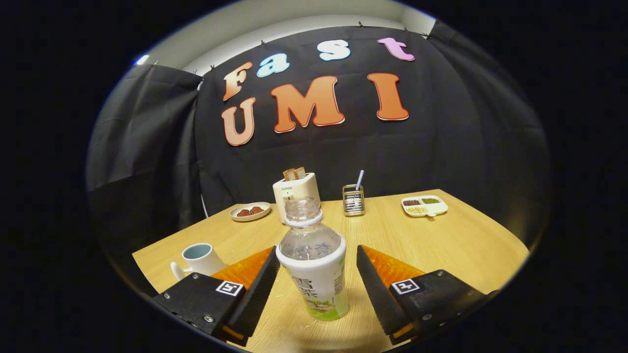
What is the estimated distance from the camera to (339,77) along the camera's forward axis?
60.5 centimetres

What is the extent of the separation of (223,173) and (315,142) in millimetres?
655

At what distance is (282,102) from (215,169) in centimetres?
69.0

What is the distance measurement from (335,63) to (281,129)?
49.9 cm

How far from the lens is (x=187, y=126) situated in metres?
0.915

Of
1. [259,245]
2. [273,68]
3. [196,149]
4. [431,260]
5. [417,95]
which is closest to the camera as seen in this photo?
[431,260]

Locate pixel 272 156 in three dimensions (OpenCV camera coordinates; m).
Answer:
(-0.229, -0.152, 0.781)

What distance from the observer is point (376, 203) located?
58.1 centimetres

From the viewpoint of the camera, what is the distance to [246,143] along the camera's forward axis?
824 millimetres

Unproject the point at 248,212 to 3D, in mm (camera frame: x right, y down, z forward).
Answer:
(-302, 148, 645)

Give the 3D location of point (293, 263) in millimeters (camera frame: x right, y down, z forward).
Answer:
(-20, 74, 113)

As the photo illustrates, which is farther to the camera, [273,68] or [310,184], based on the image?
[273,68]

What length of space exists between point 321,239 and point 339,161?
0.599 meters

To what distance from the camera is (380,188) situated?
0.672 metres

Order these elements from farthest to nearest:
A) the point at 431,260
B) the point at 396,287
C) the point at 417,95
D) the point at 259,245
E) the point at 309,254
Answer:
the point at 417,95, the point at 259,245, the point at 431,260, the point at 309,254, the point at 396,287

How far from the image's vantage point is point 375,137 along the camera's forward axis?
2.070ft

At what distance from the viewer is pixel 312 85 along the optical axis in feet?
2.111

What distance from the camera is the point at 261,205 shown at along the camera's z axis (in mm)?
711

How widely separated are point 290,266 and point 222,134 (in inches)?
42.49

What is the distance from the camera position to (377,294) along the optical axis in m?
0.075

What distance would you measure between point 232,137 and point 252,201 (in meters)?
0.469

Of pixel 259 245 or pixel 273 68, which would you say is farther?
pixel 273 68
